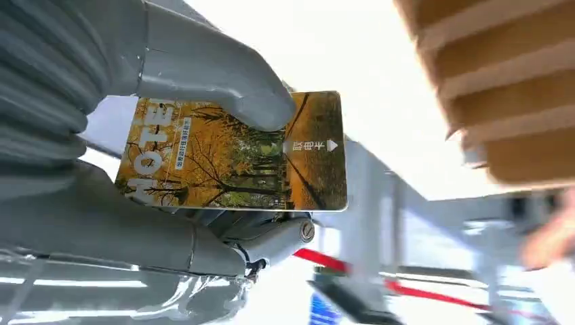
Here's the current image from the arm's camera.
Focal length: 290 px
the spot at (335, 82) z-depth:
30 cm
